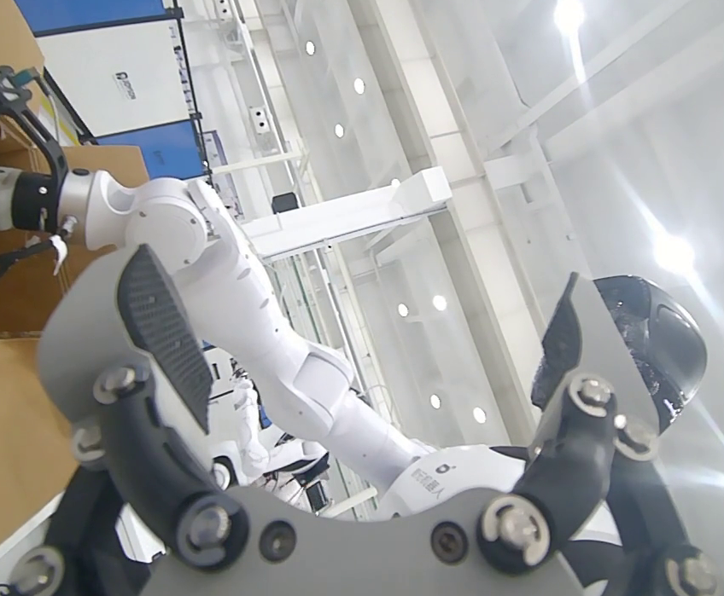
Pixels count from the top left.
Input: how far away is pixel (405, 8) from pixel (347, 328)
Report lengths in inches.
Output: About 211.5 inches
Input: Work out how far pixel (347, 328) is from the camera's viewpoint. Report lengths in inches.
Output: About 305.5 inches
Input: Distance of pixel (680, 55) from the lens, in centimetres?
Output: About 341.6 centimetres
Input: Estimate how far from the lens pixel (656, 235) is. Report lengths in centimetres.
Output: About 419.1 centimetres
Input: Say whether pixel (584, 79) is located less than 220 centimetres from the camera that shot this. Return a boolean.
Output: False
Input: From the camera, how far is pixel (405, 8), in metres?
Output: About 5.458 metres
